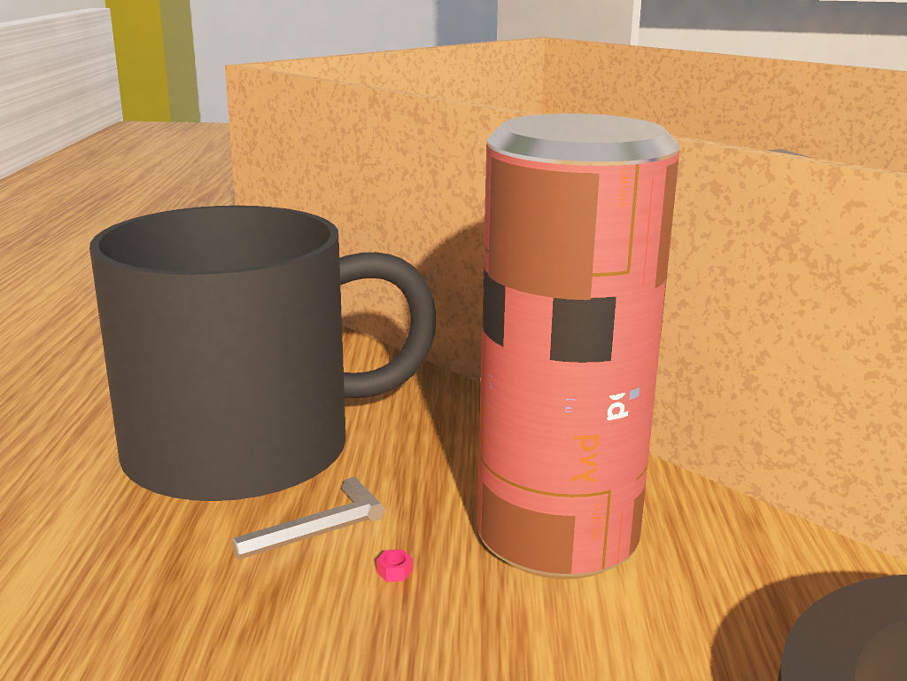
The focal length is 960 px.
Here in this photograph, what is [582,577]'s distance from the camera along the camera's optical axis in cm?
29.6

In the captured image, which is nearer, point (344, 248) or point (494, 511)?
point (494, 511)

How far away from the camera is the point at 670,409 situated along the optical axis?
356 millimetres

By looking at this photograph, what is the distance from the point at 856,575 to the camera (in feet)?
0.98

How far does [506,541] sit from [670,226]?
4.20 inches

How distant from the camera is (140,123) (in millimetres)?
1011

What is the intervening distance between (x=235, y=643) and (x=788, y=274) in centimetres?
20.3

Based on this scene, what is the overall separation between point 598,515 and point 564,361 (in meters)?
0.05

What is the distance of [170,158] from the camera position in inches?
33.64

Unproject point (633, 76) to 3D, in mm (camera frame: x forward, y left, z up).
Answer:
(623, -117, 171)

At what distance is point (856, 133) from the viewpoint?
532mm

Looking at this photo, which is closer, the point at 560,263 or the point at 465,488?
the point at 560,263

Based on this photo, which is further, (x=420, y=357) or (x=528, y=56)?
(x=528, y=56)

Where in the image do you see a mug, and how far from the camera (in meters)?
(236, 346), 0.315 meters

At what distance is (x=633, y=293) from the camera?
0.851ft

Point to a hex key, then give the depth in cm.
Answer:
(313, 522), 31.3 cm

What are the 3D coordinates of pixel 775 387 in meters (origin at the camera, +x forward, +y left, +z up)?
(0.323, -0.108, -0.016)

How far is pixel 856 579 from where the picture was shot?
0.976ft

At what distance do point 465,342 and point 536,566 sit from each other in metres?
0.15
